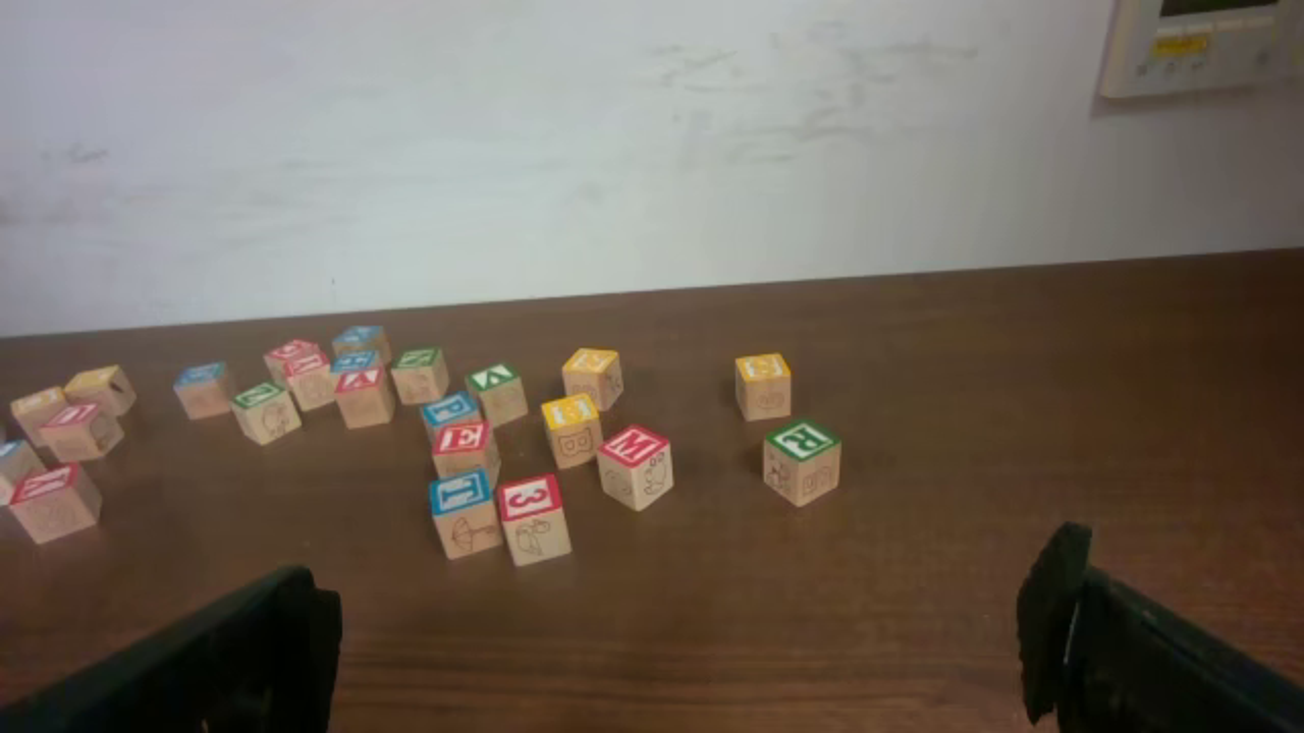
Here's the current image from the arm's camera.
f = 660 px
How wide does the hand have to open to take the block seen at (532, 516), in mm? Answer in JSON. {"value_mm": 31}
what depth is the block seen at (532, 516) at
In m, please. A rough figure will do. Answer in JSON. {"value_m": 0.33}
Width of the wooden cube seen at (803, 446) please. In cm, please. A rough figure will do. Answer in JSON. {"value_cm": 4}
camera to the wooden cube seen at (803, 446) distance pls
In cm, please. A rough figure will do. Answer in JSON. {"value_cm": 35}
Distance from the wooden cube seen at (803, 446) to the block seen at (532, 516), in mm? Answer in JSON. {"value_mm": 144}
